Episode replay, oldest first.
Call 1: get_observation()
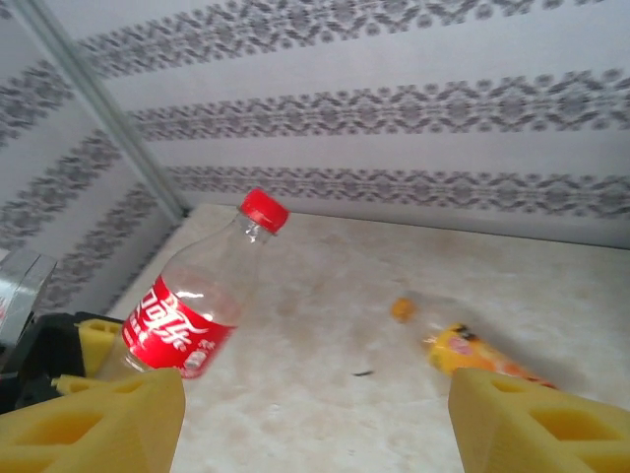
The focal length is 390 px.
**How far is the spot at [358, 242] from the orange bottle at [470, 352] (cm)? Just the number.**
28.2

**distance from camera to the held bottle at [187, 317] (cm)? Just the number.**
23.5

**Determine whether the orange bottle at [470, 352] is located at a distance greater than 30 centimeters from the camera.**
Yes.

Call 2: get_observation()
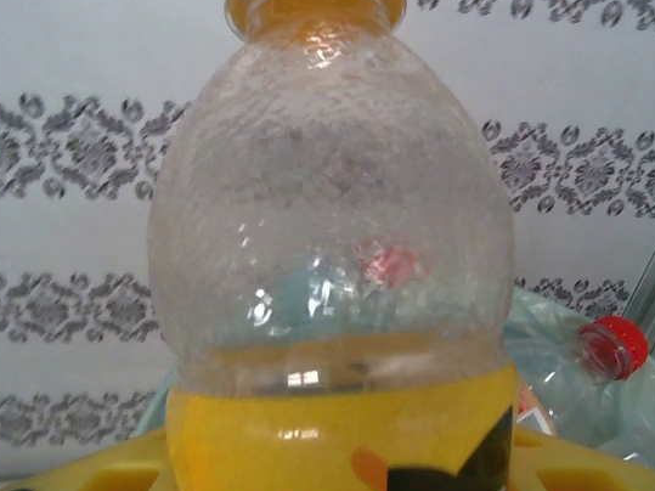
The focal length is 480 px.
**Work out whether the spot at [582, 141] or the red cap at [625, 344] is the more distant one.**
spot at [582, 141]

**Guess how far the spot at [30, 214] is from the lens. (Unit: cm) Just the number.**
34.2

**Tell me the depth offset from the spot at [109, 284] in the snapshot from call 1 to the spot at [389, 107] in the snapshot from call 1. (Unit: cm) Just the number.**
-28.6

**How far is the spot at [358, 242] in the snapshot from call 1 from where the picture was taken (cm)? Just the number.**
65.3

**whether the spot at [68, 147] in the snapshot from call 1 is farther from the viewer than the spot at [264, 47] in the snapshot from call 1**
Yes.

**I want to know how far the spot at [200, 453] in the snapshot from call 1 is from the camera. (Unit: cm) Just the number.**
48.9

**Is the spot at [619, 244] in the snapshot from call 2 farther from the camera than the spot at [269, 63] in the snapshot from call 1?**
No.

